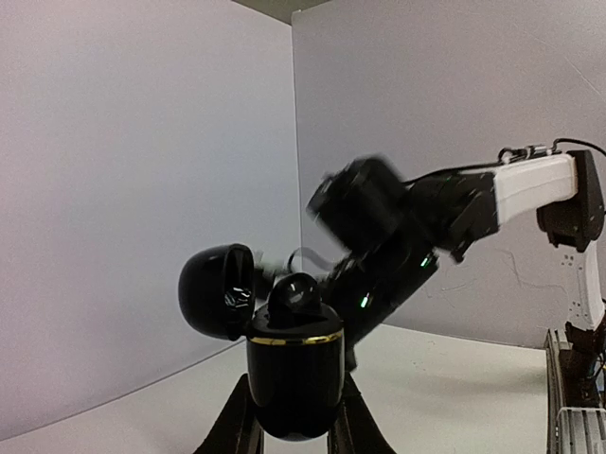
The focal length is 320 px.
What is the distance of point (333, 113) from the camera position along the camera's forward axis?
2.917 feet

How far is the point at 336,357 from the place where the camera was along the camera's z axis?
64mm

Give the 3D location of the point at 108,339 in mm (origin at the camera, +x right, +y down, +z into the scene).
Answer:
(-359, 228, 527)

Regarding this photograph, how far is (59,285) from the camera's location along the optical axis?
0.453m

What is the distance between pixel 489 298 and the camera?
688 mm

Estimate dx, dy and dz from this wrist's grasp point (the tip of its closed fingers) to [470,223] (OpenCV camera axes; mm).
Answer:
(144, -51, 144)

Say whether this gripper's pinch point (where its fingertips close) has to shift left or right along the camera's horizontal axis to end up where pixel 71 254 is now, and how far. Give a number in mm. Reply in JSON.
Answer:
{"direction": "left", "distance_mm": 390}

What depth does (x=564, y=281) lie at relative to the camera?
1.850ft

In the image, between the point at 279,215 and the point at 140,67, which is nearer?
the point at 140,67

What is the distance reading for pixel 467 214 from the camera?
0.235 metres

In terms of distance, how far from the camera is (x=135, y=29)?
1.727 feet

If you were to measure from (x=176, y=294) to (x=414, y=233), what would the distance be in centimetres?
56.3

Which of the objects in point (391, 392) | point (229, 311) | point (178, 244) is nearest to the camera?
point (229, 311)

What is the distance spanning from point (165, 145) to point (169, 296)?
0.320 meters

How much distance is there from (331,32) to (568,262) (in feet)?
2.923

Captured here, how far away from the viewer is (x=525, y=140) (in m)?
0.589

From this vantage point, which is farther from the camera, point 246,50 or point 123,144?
point 246,50

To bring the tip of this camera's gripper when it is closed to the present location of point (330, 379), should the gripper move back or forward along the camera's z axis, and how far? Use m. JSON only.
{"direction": "back", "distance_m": 0.030}

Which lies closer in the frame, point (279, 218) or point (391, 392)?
point (391, 392)

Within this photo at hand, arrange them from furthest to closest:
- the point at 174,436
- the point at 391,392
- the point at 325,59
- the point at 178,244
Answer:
the point at 325,59, the point at 178,244, the point at 391,392, the point at 174,436

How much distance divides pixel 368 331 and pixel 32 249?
0.525 metres

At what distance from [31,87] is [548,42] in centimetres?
105.8

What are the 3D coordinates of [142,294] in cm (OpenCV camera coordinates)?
(-30.5, 14.7, 59.1)

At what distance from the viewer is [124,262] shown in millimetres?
560

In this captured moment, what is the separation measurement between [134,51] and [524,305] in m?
1.045

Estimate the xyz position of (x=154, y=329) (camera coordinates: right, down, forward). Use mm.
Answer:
(-294, 228, 613)

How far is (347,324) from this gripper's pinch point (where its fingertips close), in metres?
0.162
